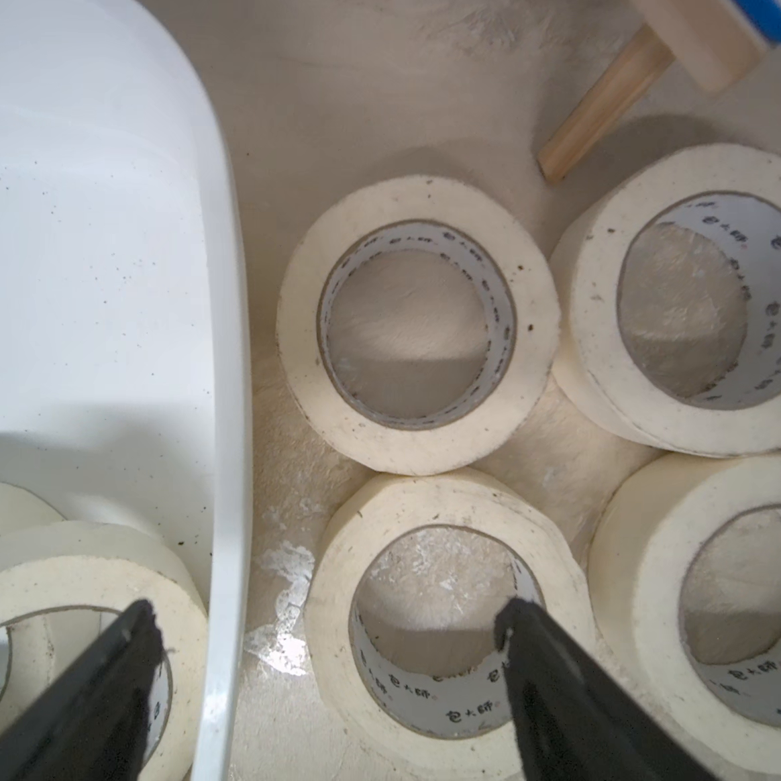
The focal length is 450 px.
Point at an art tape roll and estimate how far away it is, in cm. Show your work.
Pixel: (432, 215)
Edges: (373, 186), (462, 465)
Size in the image = √((462 − 373)² + (465 − 186)²) = 293 px
True size ≈ 11.3 cm
Depth = focal length × true size / size in the image = 450 × 11.3 / 293 = 17.4 cm
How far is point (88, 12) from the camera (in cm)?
13.9
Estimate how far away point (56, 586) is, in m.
0.17
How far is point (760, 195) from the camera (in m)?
0.18
